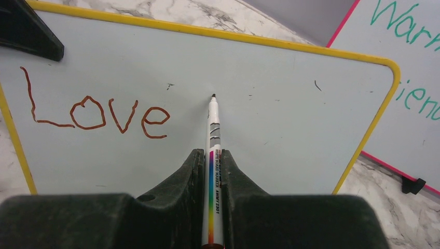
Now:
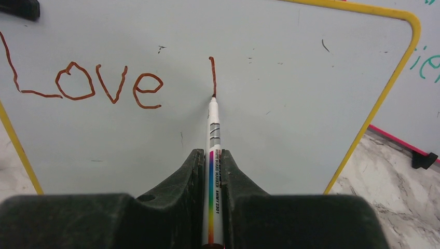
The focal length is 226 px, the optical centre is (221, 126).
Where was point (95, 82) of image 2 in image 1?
[106, 114]
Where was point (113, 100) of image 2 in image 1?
[122, 130]
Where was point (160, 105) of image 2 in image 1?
[166, 135]
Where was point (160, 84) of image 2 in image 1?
[167, 116]
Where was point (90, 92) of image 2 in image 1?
[101, 123]
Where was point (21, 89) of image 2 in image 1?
[36, 119]
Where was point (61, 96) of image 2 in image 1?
[73, 126]
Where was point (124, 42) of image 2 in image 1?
[137, 80]
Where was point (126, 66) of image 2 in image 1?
[137, 100]
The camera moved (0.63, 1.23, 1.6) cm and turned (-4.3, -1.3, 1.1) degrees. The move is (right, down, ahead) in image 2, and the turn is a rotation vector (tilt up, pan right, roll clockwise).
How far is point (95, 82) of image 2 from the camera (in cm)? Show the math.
Same point in image 1: (106, 114)
Lens distortion: small
Without the rotation = (106, 114) rotated by (4.3, 1.3, -1.1) degrees = (111, 99)
Parallax in y = 99 − 82 = 17 px
Pixels from centre = 99 − 126 = -27 px
Depth = (focal length × move down − pixels from centre × move ahead) / parallax = (226 × 1.23 − (-27) × 1.6) / 17 = (277.98 − (-43.2)) / 17 = 321.18 / 17 = 18.9 cm
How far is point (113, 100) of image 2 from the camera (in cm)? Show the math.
Same point in image 1: (122, 130)
Lens distortion: small
Without the rotation = (122, 130) rotated by (4.3, 1.3, -1.1) degrees = (128, 115)
Parallax in x = 128 − 113 = 15 px
Pixels from centre = 128 − 221 = -93 px
Depth = (focal length × move right − pixels from centre × move ahead) / parallax = (226 × 0.63 − (-93) × 1.6) / 15 = (142.38 − (-148.8)) / 15 = 291.18 / 15 = 19.4 cm
